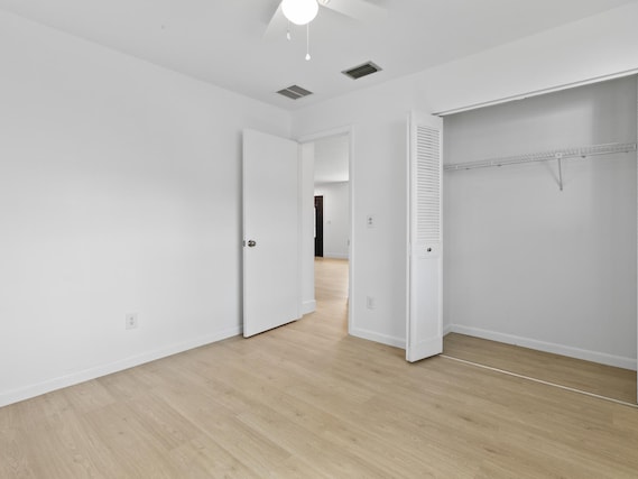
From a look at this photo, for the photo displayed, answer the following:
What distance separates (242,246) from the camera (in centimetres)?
368

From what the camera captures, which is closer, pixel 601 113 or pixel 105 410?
pixel 105 410

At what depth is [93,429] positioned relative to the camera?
2.03m

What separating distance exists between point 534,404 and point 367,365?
3.94ft

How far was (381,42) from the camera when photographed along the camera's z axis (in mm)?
2581

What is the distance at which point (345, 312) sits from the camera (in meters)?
4.50

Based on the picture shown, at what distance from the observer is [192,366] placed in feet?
9.44

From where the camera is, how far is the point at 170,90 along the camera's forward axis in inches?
122

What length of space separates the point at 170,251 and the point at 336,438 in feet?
6.99

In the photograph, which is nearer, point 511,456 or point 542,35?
point 511,456

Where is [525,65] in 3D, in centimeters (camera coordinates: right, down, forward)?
(156, -131, 254)

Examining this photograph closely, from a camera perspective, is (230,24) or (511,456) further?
(230,24)

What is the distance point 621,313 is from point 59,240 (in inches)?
170

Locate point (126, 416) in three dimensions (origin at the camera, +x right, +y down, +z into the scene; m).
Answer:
(-1.18, 1.08, 2.15)

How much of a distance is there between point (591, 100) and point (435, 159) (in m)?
1.32

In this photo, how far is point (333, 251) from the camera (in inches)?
452

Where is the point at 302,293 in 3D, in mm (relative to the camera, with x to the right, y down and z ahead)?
(-202, 668, 4277)

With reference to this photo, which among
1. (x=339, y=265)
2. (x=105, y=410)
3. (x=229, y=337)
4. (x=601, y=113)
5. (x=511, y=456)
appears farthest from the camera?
(x=339, y=265)

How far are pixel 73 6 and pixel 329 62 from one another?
5.78 ft

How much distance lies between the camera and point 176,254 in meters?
3.18

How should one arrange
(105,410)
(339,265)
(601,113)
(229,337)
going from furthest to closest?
(339,265) > (229,337) > (601,113) > (105,410)

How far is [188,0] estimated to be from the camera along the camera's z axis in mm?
2130

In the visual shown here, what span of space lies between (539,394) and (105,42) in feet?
13.2
